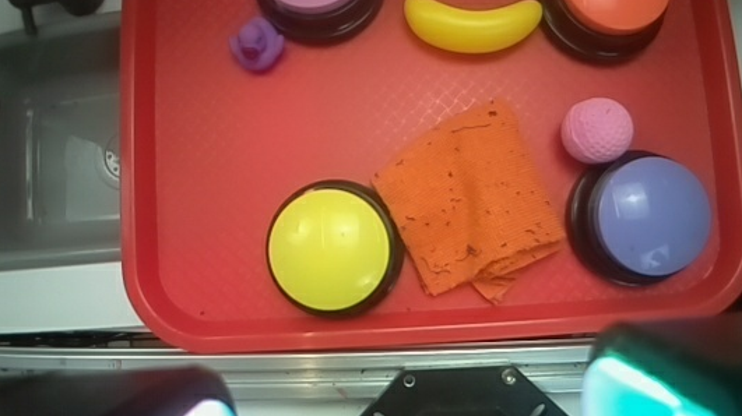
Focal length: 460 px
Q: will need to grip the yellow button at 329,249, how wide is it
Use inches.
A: approximately 2.8 in
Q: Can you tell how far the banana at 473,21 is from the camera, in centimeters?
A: approximately 28.5 cm
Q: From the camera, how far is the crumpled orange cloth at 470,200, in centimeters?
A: approximately 28.3 cm
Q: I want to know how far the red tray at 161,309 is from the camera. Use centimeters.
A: approximately 29.0 cm
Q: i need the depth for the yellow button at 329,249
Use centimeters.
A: approximately 26.5 cm
